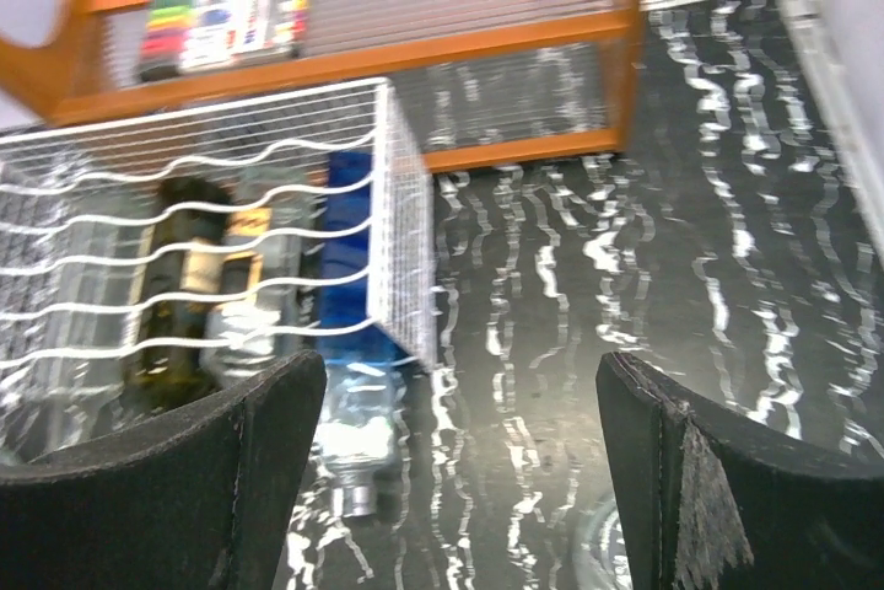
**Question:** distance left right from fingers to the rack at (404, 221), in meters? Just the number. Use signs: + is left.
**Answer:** +0.057

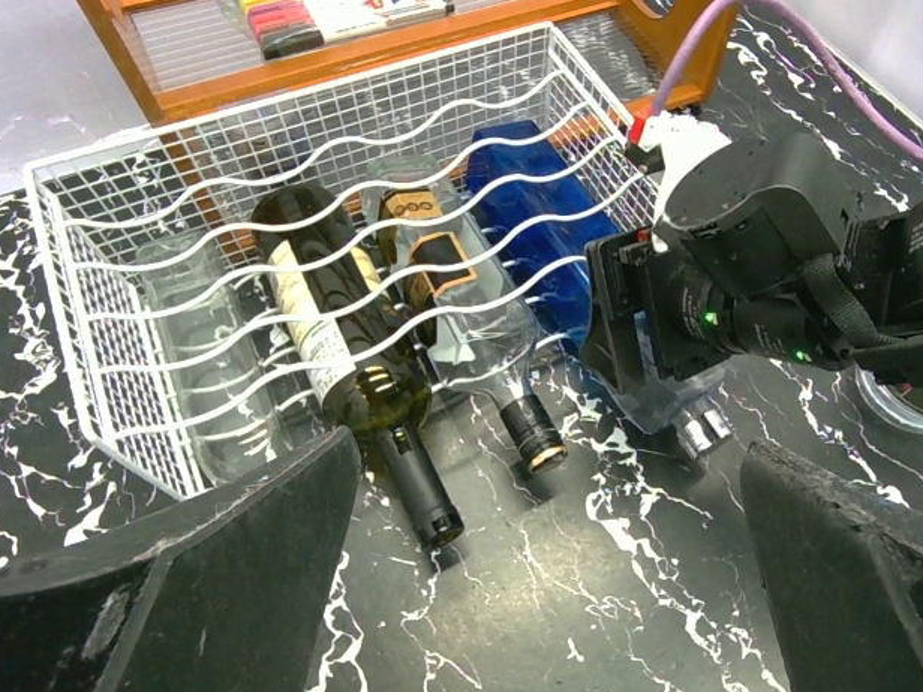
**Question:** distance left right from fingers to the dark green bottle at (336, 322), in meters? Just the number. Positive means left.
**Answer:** +0.143

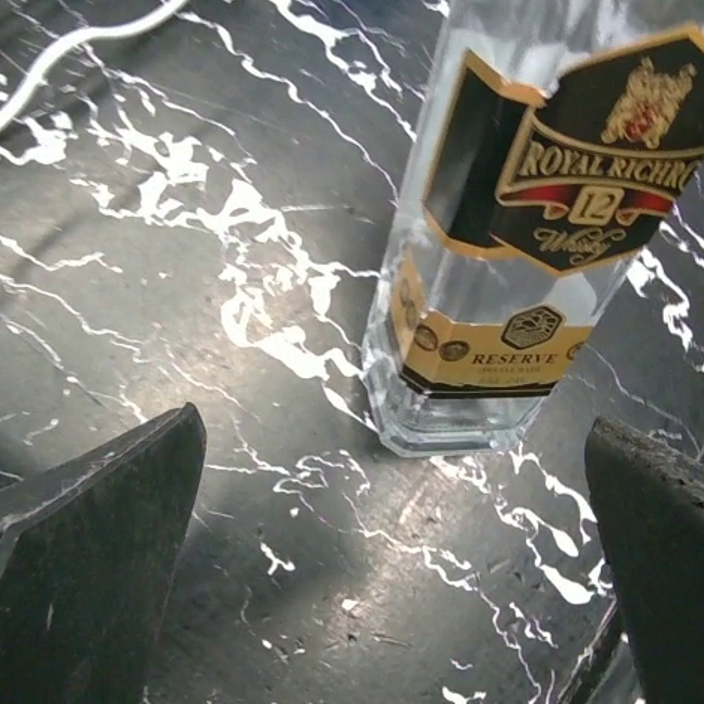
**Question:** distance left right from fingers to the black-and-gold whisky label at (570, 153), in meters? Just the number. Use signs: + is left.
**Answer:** -0.043

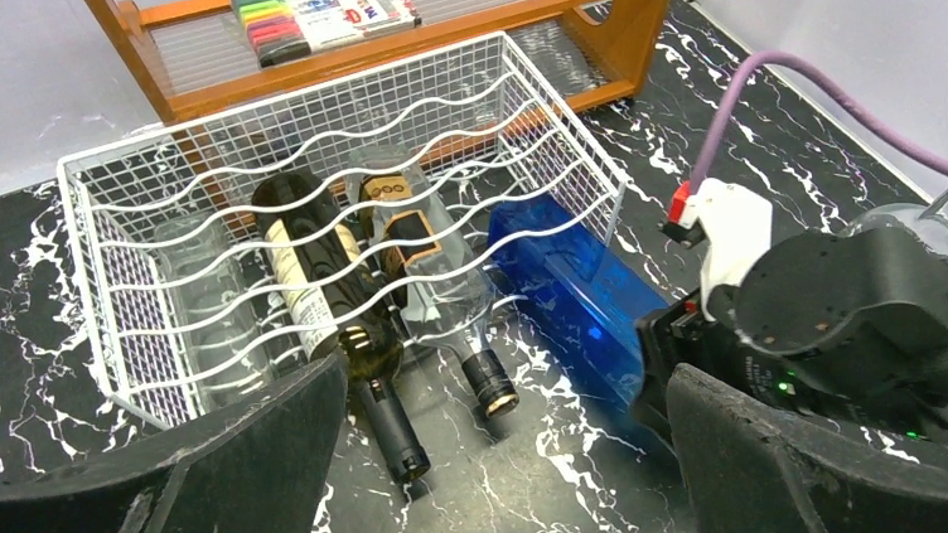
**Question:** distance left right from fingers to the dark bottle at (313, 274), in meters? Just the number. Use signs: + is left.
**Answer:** +0.155

